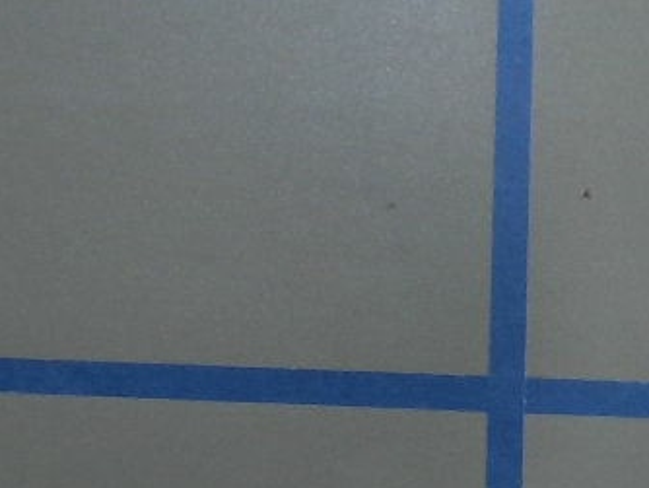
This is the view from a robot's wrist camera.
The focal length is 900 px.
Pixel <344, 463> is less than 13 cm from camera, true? no
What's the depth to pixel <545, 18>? 27.4 cm
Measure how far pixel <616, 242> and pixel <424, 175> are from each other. 5.7 cm
